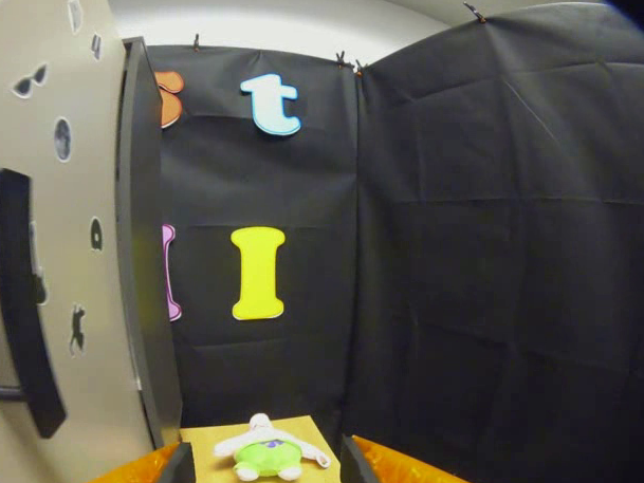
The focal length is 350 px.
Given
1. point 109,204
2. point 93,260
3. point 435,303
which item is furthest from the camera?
point 435,303

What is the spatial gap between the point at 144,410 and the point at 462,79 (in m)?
0.917

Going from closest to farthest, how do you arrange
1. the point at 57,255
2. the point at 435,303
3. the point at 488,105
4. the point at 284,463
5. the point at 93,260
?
the point at 57,255, the point at 93,260, the point at 284,463, the point at 488,105, the point at 435,303

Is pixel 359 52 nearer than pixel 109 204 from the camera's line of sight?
No

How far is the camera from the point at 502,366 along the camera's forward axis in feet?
1.848

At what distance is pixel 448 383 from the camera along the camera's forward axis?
26.08 inches

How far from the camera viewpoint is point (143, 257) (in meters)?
0.392

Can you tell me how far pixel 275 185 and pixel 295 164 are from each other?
0.088 meters

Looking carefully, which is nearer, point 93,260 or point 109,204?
point 93,260

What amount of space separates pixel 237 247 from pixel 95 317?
0.571m

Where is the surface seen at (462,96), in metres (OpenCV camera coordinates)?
(0.327, -0.375, 0.653)

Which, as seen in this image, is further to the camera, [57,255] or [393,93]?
[393,93]

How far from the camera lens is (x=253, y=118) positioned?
2.718 feet

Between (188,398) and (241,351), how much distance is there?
0.687 feet

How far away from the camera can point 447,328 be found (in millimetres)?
689

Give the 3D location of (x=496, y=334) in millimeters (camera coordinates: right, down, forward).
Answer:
(356, 189, 589)

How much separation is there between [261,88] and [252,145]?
201mm

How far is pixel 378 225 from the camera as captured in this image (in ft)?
2.909

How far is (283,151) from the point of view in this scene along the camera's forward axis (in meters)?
0.858

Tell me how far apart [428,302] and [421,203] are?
0.257 m

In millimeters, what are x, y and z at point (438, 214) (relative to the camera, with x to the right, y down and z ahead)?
(262, -76, 729)

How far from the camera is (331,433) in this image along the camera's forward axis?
3.003ft

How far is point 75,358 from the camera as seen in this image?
0.602 ft
